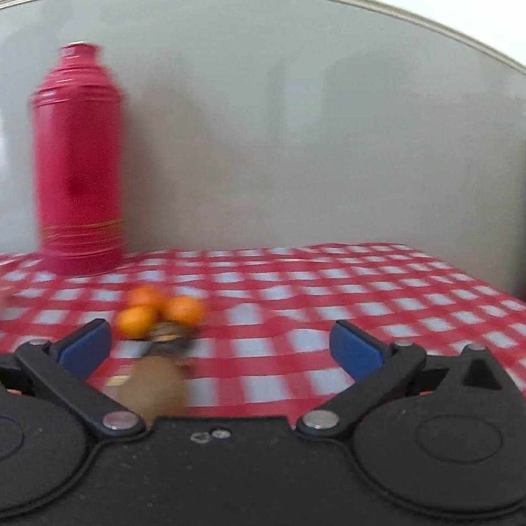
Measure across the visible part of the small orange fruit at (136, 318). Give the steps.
Real size ≈ 3.2 cm
Endpoints: (136, 306), (136, 339)
Size in the image = 339 − 306 = 33 px
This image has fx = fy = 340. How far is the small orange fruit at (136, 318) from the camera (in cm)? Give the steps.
Depth = focal length × real size ÷ size in the image = 340 × 3.2 ÷ 33 = 33.0 cm
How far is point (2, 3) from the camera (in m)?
0.473
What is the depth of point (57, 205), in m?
0.452
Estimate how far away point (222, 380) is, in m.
0.261
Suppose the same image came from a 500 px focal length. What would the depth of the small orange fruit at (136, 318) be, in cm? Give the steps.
Depth = focal length × real size ÷ size in the image = 500 × 3.2 ÷ 33 = 48.5 cm
